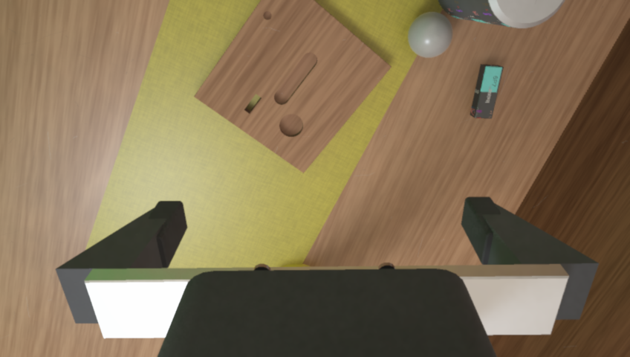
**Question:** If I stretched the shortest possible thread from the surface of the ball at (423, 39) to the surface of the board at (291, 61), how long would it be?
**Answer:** 26 millimeters

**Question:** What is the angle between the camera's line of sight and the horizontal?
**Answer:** 66°

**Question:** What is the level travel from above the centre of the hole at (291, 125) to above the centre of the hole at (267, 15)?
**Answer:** 112 millimeters

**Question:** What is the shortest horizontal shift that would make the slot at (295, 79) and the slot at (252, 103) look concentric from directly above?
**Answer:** 51 millimeters

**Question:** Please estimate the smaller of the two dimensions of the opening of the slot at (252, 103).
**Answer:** 7 millimeters

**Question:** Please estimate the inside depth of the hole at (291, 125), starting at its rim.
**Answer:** 7 millimeters

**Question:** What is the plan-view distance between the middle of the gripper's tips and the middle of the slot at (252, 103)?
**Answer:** 51 millimeters

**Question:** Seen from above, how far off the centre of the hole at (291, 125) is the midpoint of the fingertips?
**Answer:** 53 millimeters

